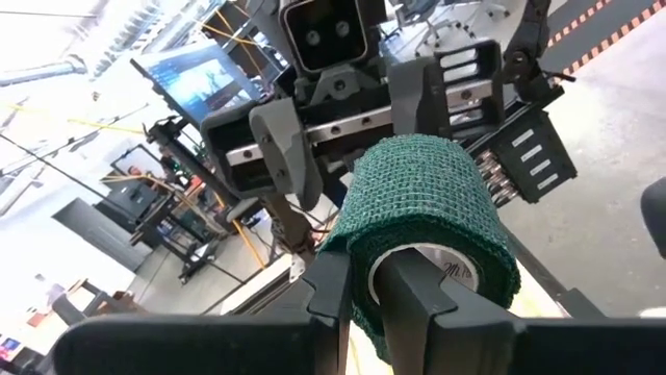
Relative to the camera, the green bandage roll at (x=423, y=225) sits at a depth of 0.089m.
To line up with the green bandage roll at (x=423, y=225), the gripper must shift right.
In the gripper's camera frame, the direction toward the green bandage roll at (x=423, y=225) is up.
